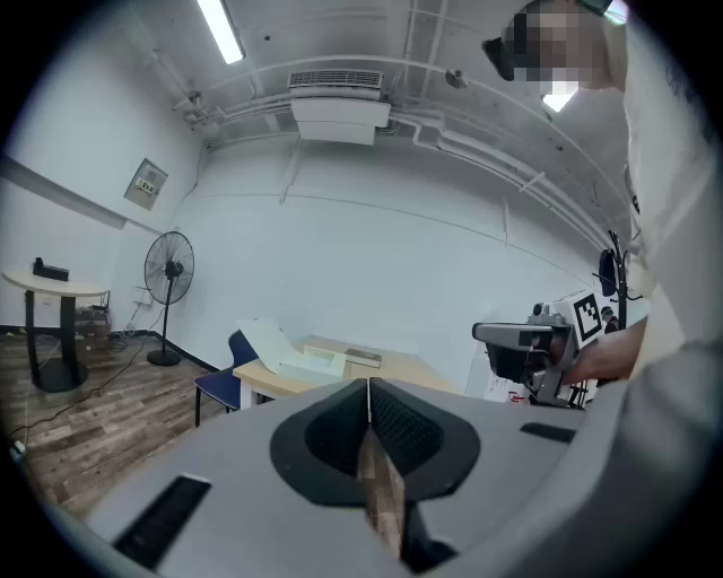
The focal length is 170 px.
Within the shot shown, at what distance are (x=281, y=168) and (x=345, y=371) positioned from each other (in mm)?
2286

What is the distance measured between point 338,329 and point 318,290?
0.40 metres

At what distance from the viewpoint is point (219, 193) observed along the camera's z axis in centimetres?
166.0

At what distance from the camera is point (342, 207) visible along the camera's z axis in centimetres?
164.7

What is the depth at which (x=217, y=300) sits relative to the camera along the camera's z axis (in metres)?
1.52

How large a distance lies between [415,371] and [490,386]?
0.89 meters

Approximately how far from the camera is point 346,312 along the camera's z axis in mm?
1531

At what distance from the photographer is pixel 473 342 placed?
150.8 centimetres

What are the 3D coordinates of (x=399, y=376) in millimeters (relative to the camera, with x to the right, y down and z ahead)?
(191, 464, 857)

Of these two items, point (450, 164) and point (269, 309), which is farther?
point (450, 164)

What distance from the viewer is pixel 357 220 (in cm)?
163.0

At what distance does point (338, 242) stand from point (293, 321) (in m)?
0.87

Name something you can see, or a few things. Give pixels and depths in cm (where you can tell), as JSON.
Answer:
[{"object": "fan", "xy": [167, 271]}, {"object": "box", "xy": [304, 359], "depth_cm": 83.6}]

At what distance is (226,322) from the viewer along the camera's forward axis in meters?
1.50

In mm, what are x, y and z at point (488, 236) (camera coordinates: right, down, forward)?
(1409, -620, 1633)

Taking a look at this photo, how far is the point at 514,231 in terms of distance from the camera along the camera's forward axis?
5.392 feet

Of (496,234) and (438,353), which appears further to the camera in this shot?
(496,234)
